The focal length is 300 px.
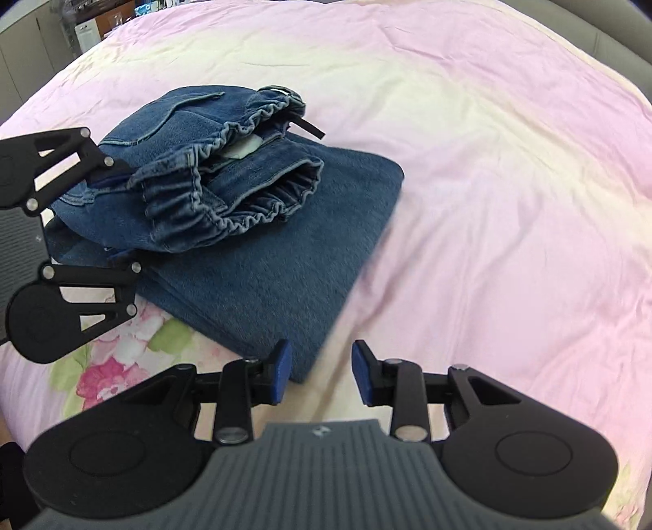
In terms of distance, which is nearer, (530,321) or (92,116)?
(530,321)

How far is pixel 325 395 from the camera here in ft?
0.62

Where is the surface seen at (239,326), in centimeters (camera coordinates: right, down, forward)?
(-5.6, 3.4, 18.5)

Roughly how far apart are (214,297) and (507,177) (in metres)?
0.33

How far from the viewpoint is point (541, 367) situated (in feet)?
0.64

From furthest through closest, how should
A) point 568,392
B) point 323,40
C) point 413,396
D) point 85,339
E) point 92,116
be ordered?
point 323,40, point 92,116, point 568,392, point 85,339, point 413,396

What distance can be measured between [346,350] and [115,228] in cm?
18.3

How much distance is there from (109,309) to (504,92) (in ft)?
1.92

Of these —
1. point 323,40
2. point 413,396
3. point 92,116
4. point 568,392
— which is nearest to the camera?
point 413,396

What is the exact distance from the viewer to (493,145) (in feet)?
1.04

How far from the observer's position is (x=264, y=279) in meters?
0.19

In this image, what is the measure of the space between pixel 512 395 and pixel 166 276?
226 millimetres

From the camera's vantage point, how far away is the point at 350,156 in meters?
0.28

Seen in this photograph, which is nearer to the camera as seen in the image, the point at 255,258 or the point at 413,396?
the point at 413,396

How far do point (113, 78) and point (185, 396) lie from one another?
75.5 centimetres

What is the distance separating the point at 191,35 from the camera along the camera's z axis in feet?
1.69

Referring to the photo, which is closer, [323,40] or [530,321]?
[530,321]

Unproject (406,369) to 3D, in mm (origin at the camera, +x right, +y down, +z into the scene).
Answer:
(25, 30, 90)

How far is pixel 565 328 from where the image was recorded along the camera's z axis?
210 mm

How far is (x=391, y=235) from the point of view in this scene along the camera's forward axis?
0.25m

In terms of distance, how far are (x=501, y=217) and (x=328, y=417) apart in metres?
0.25

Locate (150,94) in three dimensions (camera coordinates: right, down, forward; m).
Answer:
(-0.302, -0.307, 0.385)

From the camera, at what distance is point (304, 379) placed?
19.1cm
